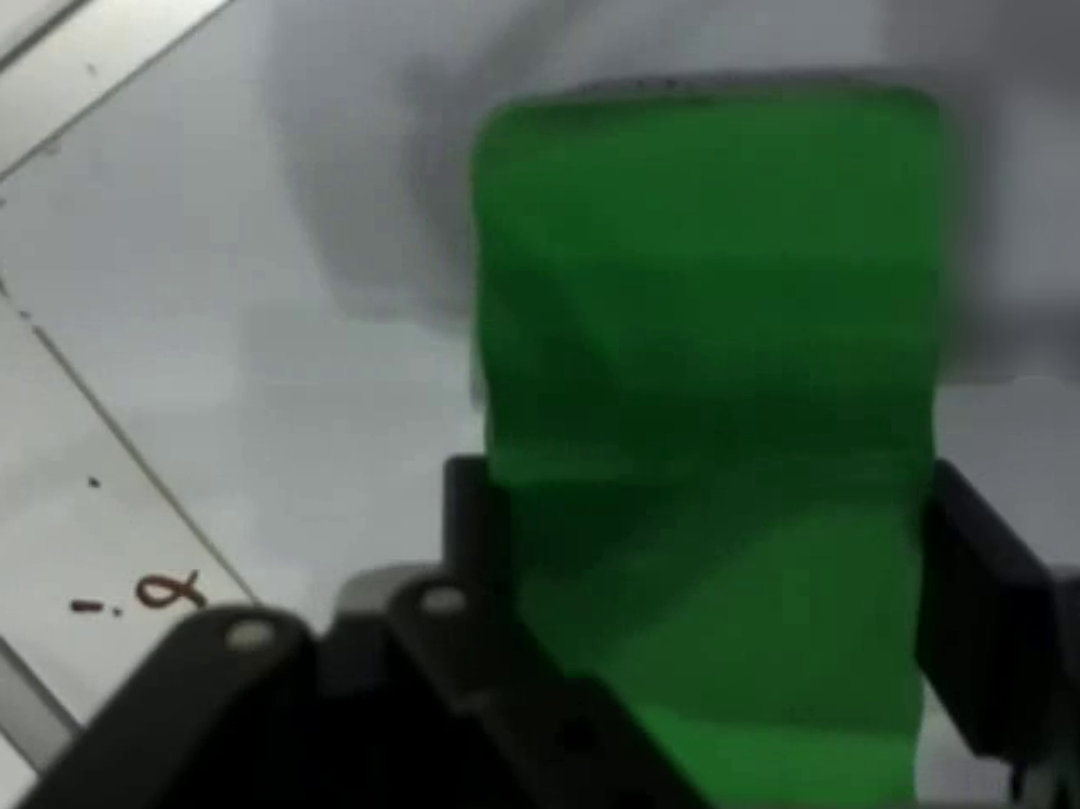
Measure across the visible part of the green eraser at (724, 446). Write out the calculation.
Actual size ~ 5.2 cm
Opposite edges: (485, 446), (934, 446)
Size in pixels = 934 - 485 = 449 px
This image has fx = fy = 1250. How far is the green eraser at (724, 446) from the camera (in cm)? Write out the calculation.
Depth = focal length * actual size / size in pixels = 1250 * 5.2 / 449 = 14.5 cm
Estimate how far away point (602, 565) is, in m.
0.149
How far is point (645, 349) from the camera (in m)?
0.142
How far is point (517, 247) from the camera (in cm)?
14.1
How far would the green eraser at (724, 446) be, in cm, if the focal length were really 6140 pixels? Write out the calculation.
Depth = focal length * actual size / size in pixels = 6140 * 5.2 / 449 = 71.1 cm
